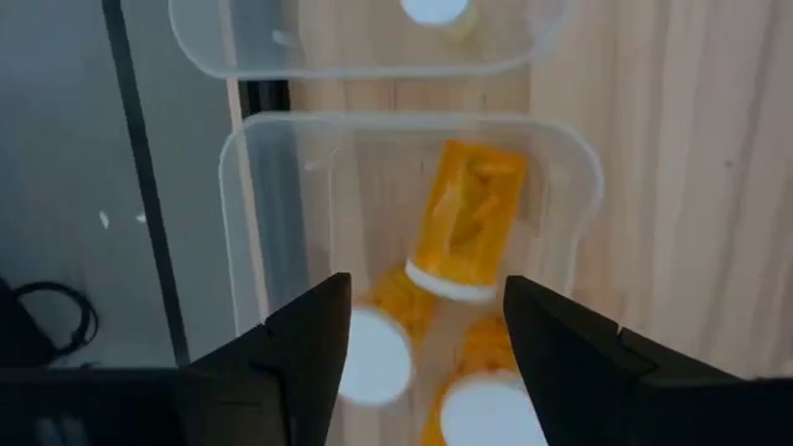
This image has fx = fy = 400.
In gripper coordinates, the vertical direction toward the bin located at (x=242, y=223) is down.
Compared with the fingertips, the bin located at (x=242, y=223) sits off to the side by 10.5 cm left.
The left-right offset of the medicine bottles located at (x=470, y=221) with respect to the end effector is 1.9 cm right.
